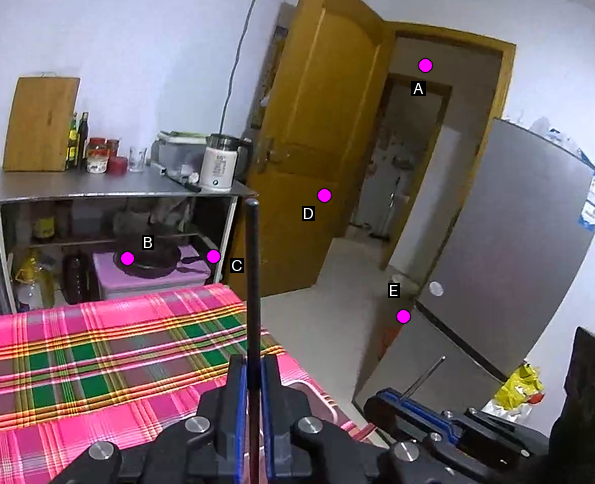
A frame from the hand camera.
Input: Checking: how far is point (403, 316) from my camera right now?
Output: roughly 2.34 m
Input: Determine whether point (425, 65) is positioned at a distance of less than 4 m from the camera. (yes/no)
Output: yes
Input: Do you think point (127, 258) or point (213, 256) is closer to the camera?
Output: point (127, 258)
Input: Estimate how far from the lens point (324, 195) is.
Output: roughly 1.91 m
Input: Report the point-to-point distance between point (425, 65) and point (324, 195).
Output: roughly 2.02 m
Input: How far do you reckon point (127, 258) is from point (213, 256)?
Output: roughly 0.44 m
